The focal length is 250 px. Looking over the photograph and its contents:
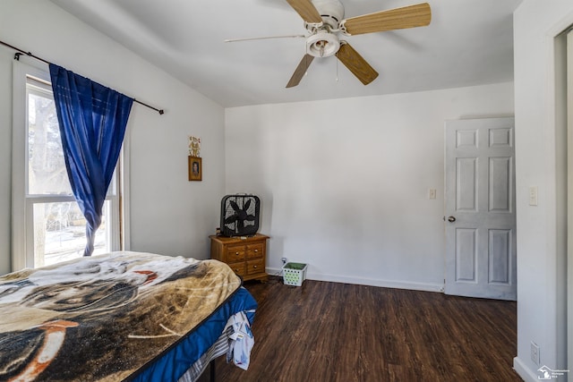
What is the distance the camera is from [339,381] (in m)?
1.55

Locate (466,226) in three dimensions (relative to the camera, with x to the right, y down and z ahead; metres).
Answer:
(2.02, 0.40, 2.75)

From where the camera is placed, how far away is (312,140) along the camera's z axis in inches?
131

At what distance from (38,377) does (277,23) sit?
2.09 metres

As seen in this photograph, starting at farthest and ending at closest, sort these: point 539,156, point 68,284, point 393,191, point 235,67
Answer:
point 393,191 > point 235,67 > point 539,156 > point 68,284

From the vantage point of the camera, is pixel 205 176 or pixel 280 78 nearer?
pixel 280 78

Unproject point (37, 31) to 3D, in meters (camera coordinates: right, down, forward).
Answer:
(-1.56, -1.00, 1.54)

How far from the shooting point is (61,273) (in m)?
1.33

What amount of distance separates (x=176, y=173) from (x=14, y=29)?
1.51 m

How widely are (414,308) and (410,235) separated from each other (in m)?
0.85

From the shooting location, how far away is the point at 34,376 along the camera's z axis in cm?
62

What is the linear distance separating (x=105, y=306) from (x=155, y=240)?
1558mm

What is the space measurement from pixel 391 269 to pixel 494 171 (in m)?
1.58

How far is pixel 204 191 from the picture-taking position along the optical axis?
3.19 meters

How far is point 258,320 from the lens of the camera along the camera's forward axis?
89.1 inches

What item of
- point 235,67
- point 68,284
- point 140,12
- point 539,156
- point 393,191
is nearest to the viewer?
point 68,284

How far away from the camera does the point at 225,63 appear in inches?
93.0

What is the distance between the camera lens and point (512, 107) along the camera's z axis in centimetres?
276

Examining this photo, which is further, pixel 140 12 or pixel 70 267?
pixel 140 12

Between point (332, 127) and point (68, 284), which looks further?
point (332, 127)

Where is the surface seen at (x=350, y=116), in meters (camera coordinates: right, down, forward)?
(0.83, -0.97, 3.20)

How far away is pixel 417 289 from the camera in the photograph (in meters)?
2.95

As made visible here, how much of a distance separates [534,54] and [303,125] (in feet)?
7.47
